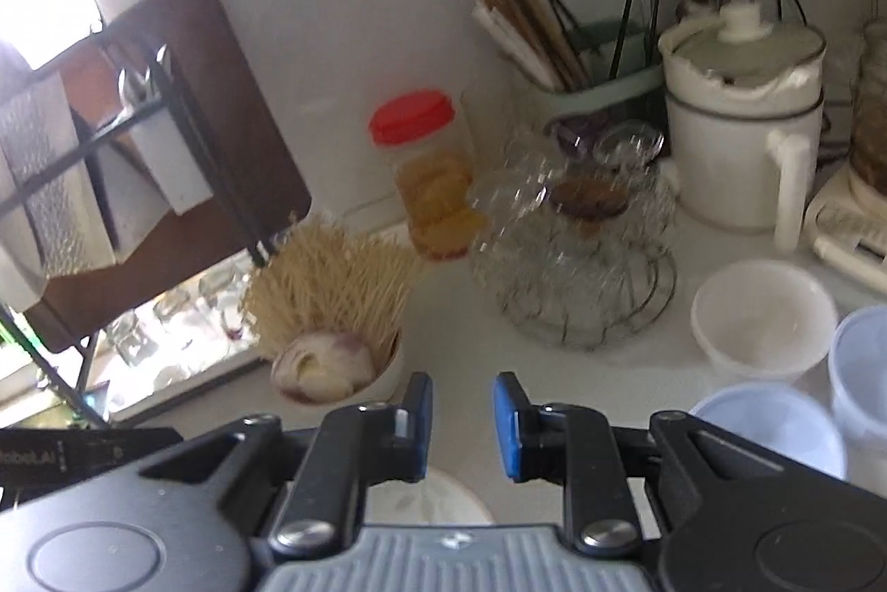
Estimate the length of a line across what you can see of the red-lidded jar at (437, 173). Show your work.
True span ≈ 8.5 cm
Edges: (398, 189), (472, 160)
Span in pixels = sqrt((472 - 398)^2 + (189 - 160)^2) = 79 px
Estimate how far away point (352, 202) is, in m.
0.623
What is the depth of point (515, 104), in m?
0.560
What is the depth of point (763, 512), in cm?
5.3
